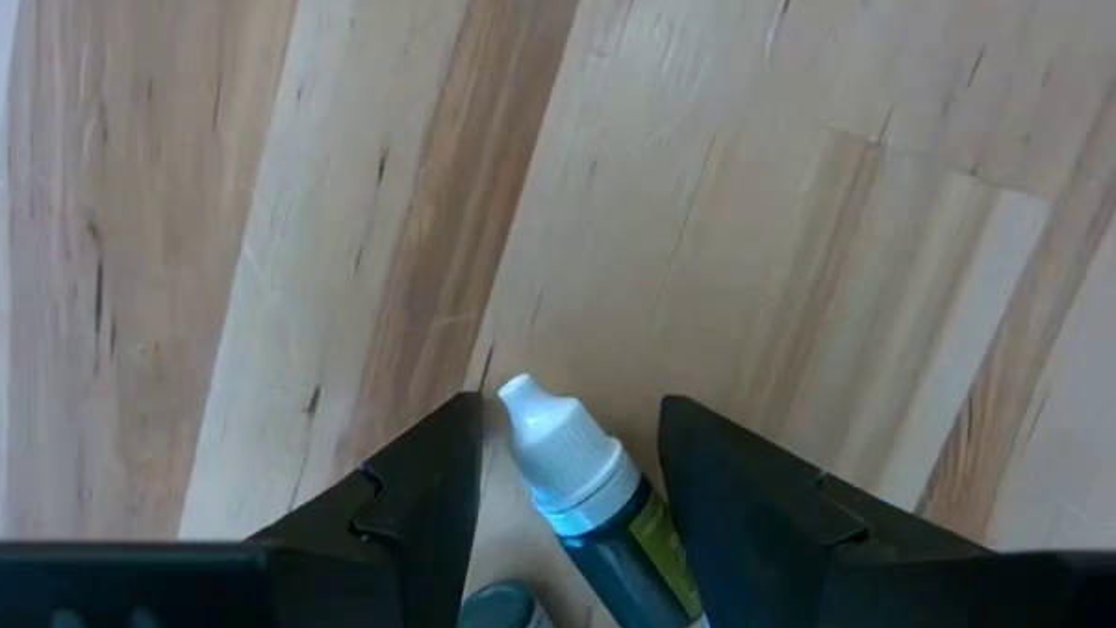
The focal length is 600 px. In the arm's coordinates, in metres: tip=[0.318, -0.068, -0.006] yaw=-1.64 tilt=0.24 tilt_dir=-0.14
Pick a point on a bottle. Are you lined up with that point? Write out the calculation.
Bottle: pixel (599, 502)
Where the gripper would land: (582, 427)
Error right in the picture ≈ 0.002 m
Error up in the picture ≈ -0.008 m
Picture right, in the arm's axes = (cos(yaw), sin(yaw)) = (cos(-1.64), sin(-1.64)) = (-0.069, -0.998)
Picture up, in the arm's axes = (-sin(yaw), cos(yaw)) = (0.998, -0.069)
Move = error right × picture right + error up × picture up = 0.002 × (-0.069, -0.998) + (-0.008) × (0.998, -0.069) = (-0.008, -0.001) m
New position = tip + move = (0.318, -0.068) + (-0.008, -0.001) = (0.310, -0.069) m
Distance to move = √((-0.008)² + (-0.001)²) = 0.008 m
Lined up (within 0.02 m)? 0.008 < 0.02, so yes
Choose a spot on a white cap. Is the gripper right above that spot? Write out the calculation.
White cap: pixel (579, 467)
Where the gripper would land: (582, 427)
Error right in the picture ≈ -0.002 m
Error up in the picture ≈ -0.002 m
Picture right, in the arm's axes = (cos(yaw), sin(yaw)) = (cos(-1.64), sin(-1.64)) = (-0.069, -0.998)
Picture up, in the arm's axes = (-sin(yaw), cos(yaw)) = (0.998, -0.069)
Move = error right × picture right + error up × picture up = -0.002 × (-0.069, -0.998) + (-0.002) × (0.998, -0.069) = (-0.002, 0.002) m
New position = tip + move = (0.318, -0.068) + (-0.002, 0.002) = (0.316, -0.066) m
Distance to move = √((-0.002)² + 0.002²) = 0.003 m
Lined up (within 0.02 m)? 0.003 < 0.02, so yes
